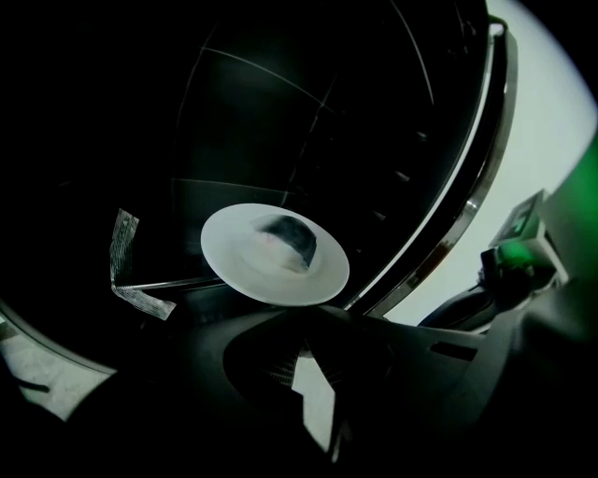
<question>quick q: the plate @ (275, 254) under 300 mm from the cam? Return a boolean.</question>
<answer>True</answer>
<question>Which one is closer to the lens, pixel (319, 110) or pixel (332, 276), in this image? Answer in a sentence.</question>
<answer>Pixel (332, 276) is closest.</answer>
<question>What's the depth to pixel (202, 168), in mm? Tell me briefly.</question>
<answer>About 218 mm from the camera.</answer>
